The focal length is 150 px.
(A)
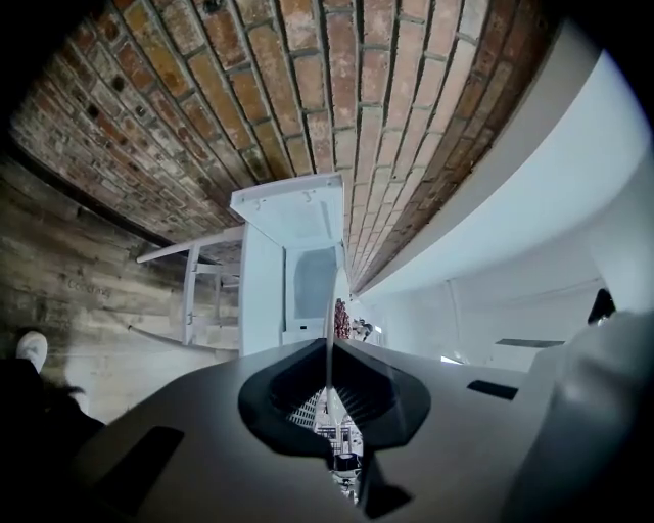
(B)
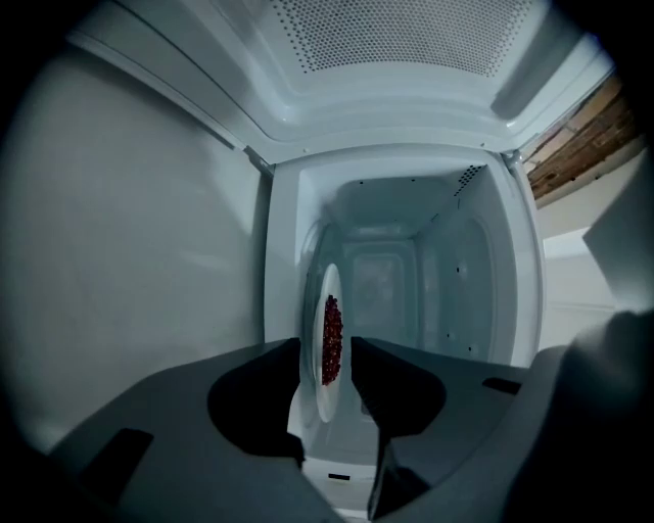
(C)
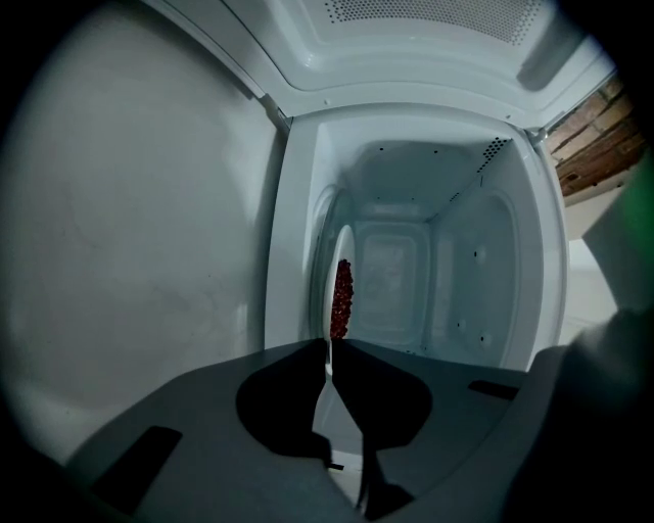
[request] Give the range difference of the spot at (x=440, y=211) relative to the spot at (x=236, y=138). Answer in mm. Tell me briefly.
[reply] I'd say 165mm.
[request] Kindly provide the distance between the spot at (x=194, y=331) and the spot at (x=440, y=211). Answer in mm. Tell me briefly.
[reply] I'd say 363mm.
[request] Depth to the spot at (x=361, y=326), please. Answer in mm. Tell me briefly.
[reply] I'd say 346mm.
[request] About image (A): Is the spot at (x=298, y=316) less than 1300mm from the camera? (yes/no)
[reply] Yes
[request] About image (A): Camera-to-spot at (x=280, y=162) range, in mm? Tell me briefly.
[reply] The depth is 361mm.
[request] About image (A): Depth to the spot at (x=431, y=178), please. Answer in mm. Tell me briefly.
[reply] The spot at (x=431, y=178) sits about 428mm away.
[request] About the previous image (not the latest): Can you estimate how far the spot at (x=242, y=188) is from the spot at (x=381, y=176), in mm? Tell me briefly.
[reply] About 129mm, straight-line.
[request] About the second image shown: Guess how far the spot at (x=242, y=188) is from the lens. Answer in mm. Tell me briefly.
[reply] 112mm, roughly.
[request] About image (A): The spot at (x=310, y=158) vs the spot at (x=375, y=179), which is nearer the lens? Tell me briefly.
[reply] That's the spot at (x=310, y=158).
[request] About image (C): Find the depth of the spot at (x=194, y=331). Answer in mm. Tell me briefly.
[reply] Somewhere near 67mm.
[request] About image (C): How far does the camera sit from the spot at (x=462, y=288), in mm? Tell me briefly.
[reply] It's roughly 197mm from the lens.
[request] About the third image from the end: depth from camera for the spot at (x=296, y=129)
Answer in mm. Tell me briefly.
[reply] I'd estimate 279mm.
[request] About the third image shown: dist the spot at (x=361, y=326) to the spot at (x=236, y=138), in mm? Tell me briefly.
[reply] About 383mm apart.
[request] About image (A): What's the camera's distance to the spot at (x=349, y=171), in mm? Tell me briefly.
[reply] Roughly 415mm.
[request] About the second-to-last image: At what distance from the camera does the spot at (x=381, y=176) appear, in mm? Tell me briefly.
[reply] Roughly 137mm.
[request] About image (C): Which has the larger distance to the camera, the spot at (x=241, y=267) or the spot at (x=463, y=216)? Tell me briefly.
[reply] The spot at (x=463, y=216) sits farther back.
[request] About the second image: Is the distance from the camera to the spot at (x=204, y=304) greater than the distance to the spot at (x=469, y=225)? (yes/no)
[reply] No
